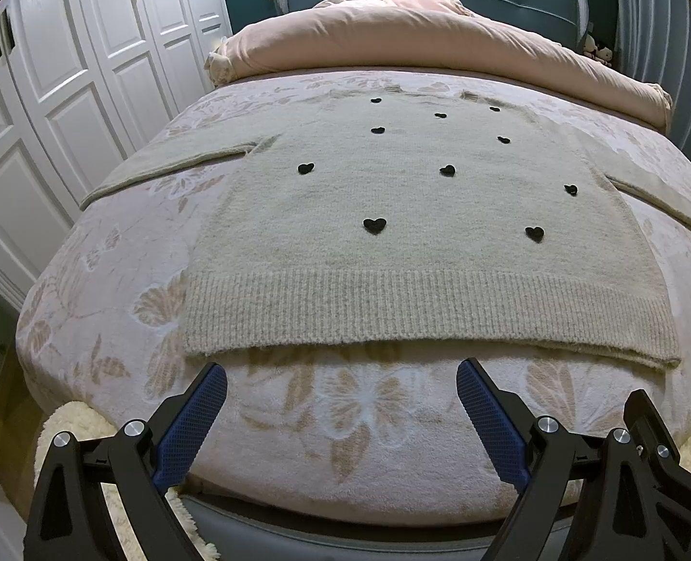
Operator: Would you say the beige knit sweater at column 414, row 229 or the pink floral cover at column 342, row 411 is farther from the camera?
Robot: The beige knit sweater
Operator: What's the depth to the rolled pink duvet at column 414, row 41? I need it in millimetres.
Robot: 571 mm
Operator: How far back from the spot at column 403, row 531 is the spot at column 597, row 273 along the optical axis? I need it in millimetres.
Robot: 61 mm
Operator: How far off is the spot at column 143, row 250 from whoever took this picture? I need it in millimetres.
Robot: 270 mm
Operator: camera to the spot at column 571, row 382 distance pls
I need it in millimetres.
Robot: 154 mm
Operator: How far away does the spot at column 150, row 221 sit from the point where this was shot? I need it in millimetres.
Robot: 301 mm
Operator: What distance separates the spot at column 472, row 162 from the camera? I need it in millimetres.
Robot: 302 mm
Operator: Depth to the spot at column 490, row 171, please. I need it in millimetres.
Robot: 289 mm
